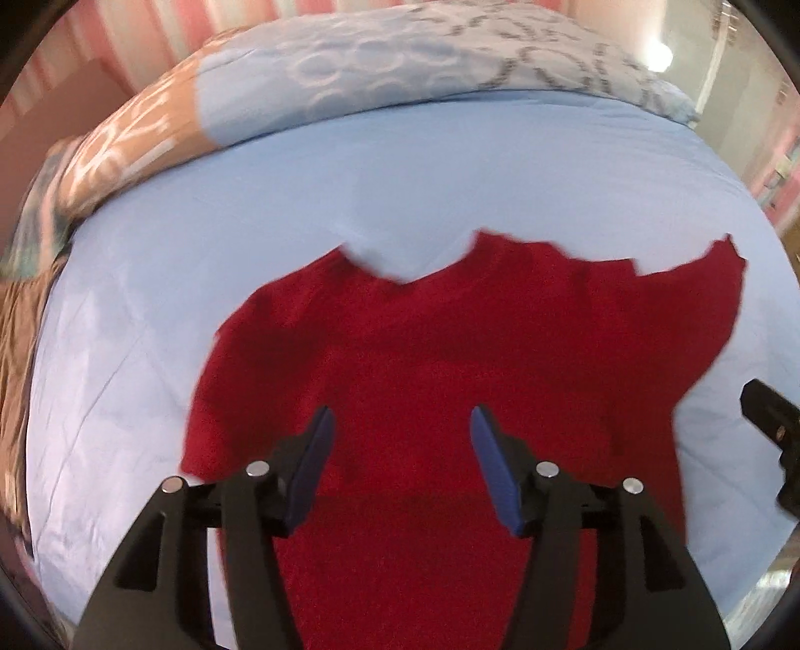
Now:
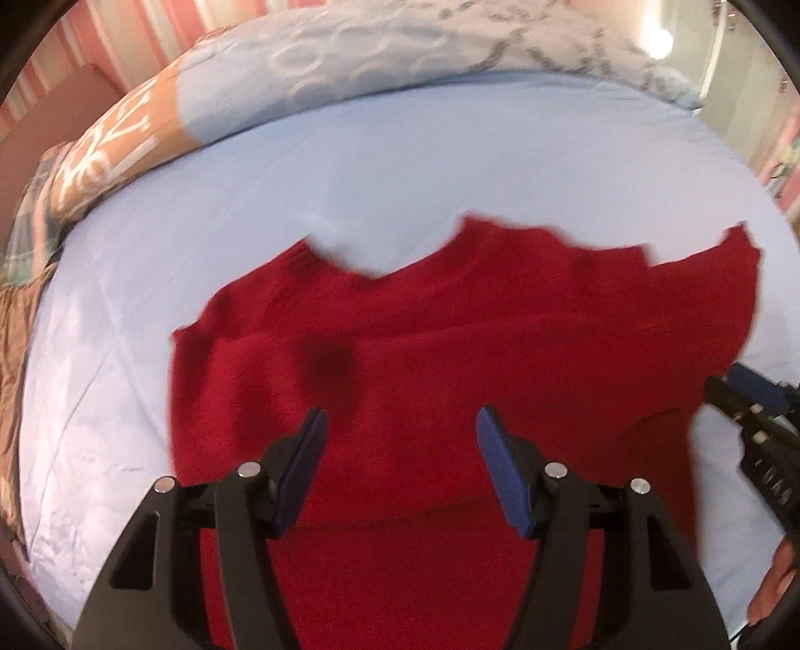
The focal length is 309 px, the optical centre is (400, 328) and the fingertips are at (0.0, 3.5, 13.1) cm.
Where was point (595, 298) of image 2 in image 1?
[591, 305]
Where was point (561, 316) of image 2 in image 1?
[562, 322]
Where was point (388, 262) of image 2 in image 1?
[413, 269]
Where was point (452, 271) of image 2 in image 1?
[468, 280]
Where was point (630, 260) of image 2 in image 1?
[622, 271]
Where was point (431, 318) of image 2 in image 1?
[449, 322]
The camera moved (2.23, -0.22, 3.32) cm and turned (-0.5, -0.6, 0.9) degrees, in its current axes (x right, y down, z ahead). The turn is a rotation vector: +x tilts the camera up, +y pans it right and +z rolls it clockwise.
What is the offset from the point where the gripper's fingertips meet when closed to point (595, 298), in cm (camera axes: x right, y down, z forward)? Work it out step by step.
Match in image 1: (591, 305)
Lens distortion: too large to triangulate
Depth by eye ≈ 19.8 cm
Right of the camera ≈ 14.7 cm
Down from the camera ≈ -2.3 cm
Offset = (right, down, depth) - fingertips = (14.7, -2.3, 19.8) - (0.0, 3.5, 13.1) = (14.7, -5.8, 6.7) cm
Between the fingers? no
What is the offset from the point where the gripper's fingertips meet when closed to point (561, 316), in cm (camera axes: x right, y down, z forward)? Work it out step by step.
Match in image 1: (562, 322)
Lens distortion: too large to triangulate
Depth by eye ≈ 19.4 cm
Right of the camera ≈ 11.2 cm
Down from the camera ≈ -0.8 cm
Offset = (right, down, depth) - fingertips = (11.2, -0.8, 19.4) - (0.0, 3.5, 13.1) = (11.2, -4.3, 6.3) cm
Between the fingers? no
